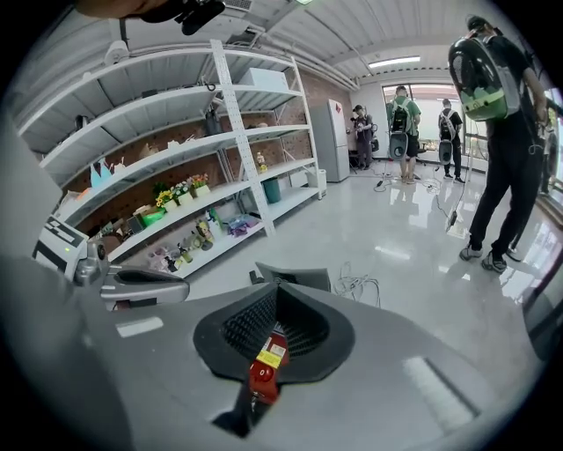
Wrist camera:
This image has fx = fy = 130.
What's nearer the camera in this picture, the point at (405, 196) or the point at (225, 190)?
Of the point at (405, 196) and the point at (225, 190), the one in front from the camera's view is the point at (225, 190).
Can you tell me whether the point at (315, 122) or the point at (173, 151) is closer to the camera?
Of the point at (315, 122) and the point at (173, 151), nearest the camera position is the point at (173, 151).
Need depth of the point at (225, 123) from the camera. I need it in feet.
Seen from the camera, the point at (225, 123) lies at a depth of 4.4 feet.
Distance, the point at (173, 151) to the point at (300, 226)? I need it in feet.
Going straight from the point at (173, 151) to the point at (300, 226) covers 4.1 feet.
